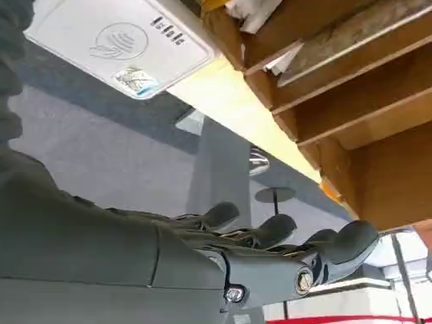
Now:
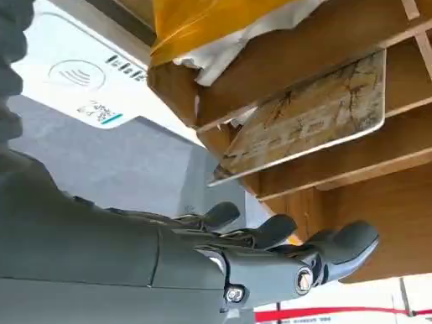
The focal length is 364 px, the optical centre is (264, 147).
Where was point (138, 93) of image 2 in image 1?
[177, 59]
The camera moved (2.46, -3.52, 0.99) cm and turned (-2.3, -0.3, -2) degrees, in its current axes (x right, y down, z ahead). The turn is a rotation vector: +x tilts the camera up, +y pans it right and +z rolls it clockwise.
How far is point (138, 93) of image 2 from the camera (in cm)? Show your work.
In image 1: (177, 59)
Lens distortion: small
With the camera's turn undone = (177, 59) rotated by (2.3, 0.3, 2) degrees = (181, 41)
Shift in y = 41 - 93 = -52 px
Pixels from centre = 41 - 147 = -106 px
Depth = (focal length * move down - pixels from centre * move ahead) / shift = (364 * (-3.52) - (-106) * 0.99) / (-52) = (-1281.28 - (-104.94)) / (-52) = -1176.34 / (-52) = 22.6 cm
